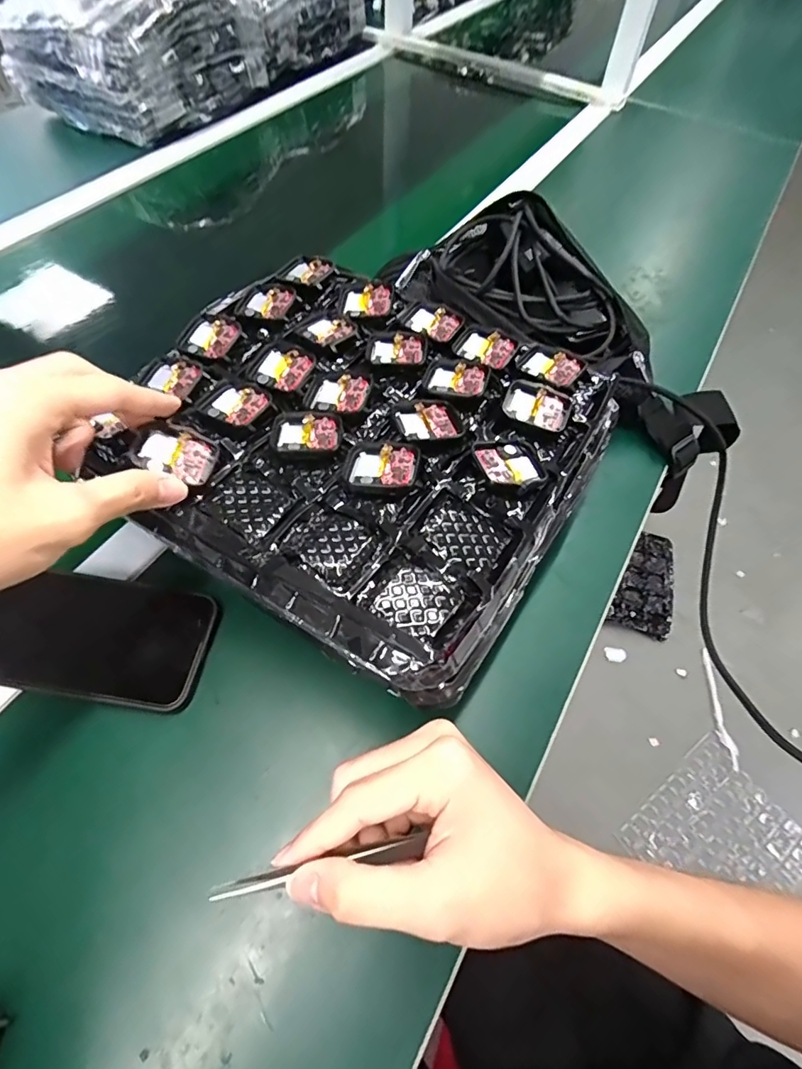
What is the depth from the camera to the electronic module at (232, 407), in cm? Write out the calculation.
Opposite edges: (205, 407), (268, 407)
True size across the view: about 4.1 cm
Size in the image = 268 - 205 = 63 px
Focal length: about 500 px
Depth = focal length * true size / size in the image = 500 * 4.1 / 63 = 32.5 cm
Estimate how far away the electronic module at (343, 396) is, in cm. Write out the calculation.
Opposite edges: (311, 393), (369, 393)
True size across the view: about 3.9 cm
Size in the image = 369 - 311 = 58 px
Depth = focal length * true size / size in the image = 500 * 3.9 / 58 = 33.6 cm
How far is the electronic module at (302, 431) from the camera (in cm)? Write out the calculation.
Opposite edges: (274, 433), (341, 433)
True size across the view: about 4.2 cm
Size in the image = 341 - 274 = 67 px
Depth = focal length * true size / size in the image = 500 * 4.2 / 67 = 31.3 cm
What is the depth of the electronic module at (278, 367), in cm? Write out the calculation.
Opposite edges: (259, 358), (306, 382)
True size across the view: about 3.6 cm
Size in the image = sqrt((306 - 259)^2 + (382 - 358)^2) = 53 px
Depth = focal length * true size / size in the image = 500 * 3.6 / 53 = 34.0 cm
